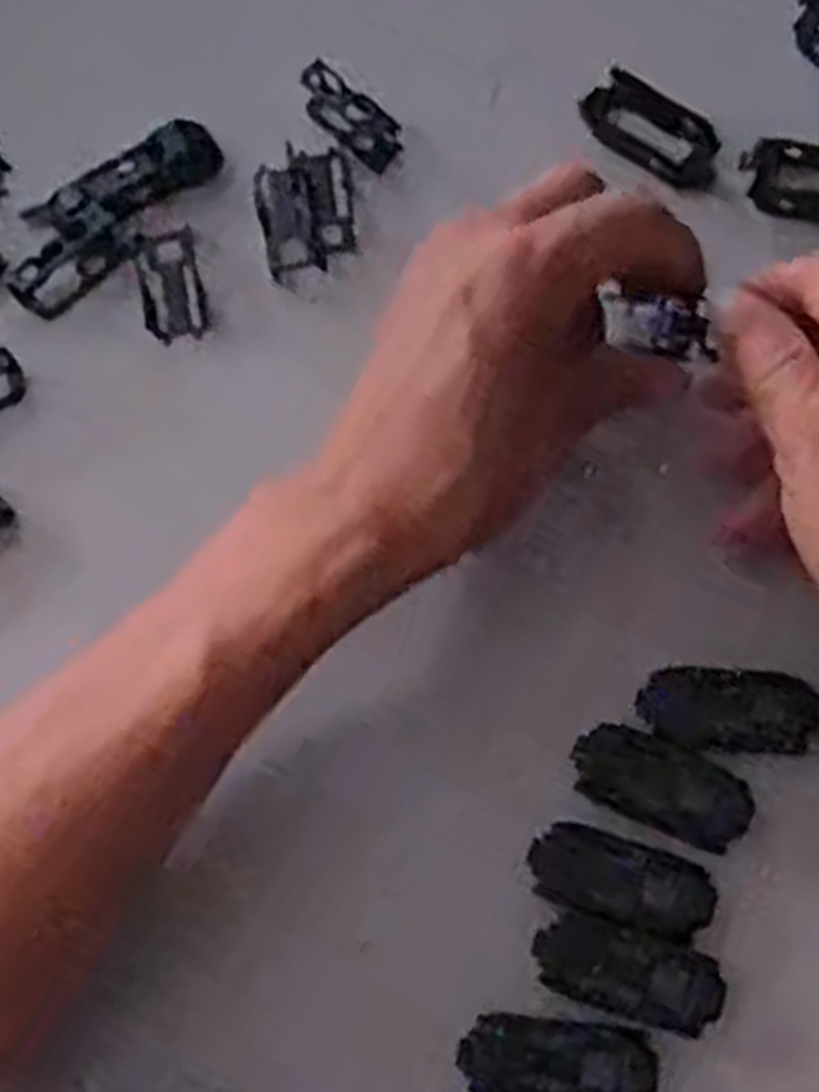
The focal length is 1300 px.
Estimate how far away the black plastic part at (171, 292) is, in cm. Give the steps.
Edge pixels: (172, 230), (194, 339)
Real size ≈ 3.6 cm
Size in the image = √((194 - 172)² + (339 - 230)²) = 111 px
Depth = focal length × real size / size in the image = 1300 × 3.6 / 111 = 42.2 cm
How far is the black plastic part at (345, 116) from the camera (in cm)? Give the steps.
Edge pixels: (300, 76), (397, 156)
Real size ≈ 4.3 cm
Size in the image = √((397 - 300)² + (156 - 76)²) = 126 px
Depth = focal length × real size / size in the image = 1300 × 4.3 / 126 = 44.4 cm
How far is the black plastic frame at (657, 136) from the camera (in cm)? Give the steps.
Edge pixels: (581, 98), (715, 180)
Real size ≈ 5.3 cm
Size in the image = √((715 - 581)² + (180 - 98)²) = 157 px
Depth = focal length × real size / size in the image = 1300 × 5.3 / 157 = 43.9 cm
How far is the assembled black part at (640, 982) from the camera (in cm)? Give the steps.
Edge pixels: (533, 940), (724, 1004)
Real size ≈ 5.4 cm
Size in the image = √((724 - 533)² + (1004 - 940)²) = 201 px
Depth = focal length × real size / size in the image = 1300 × 5.4 / 201 = 34.9 cm
